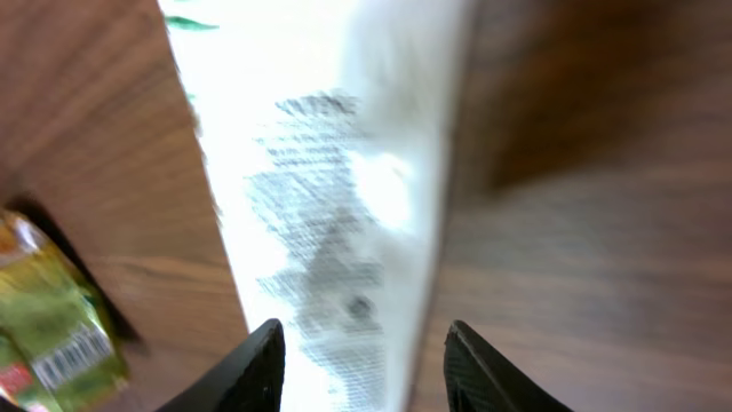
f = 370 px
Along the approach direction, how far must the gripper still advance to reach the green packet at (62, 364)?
95mm.

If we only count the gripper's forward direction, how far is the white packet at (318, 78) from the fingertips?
47mm.

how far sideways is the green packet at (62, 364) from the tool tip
Left: 189mm.

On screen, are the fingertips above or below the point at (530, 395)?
Above.

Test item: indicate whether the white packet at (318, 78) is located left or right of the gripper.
Left.

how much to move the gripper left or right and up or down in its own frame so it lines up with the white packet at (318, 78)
Left: 14mm, then up: 59mm.

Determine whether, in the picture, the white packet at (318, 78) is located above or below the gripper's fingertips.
Above.

